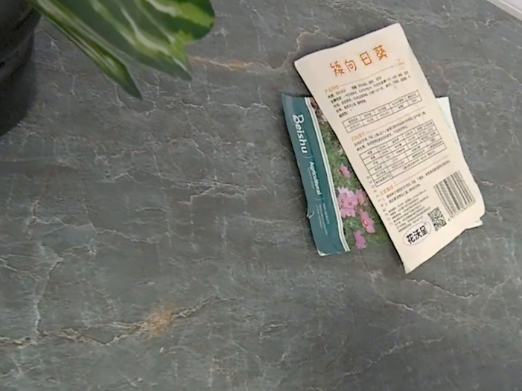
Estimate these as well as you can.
(1) If air were blown at the teal-edged packet at (345, 223) from the outside inward toward the photo's middle, which way would the teal-edged packet at (345, 223) be pushed, right or left?
Solution: Left.
(2) With the camera turning rightward, would whatever is at the centre of the current view leave the shot earlier or later than the white packet at (365, 80)?
Solution: Earlier.
(3) If arms enter from the left and right edges of the photo and the nearer arm always does the grasp, should the left arm take the white packet at (365, 80)?
Solution: No.
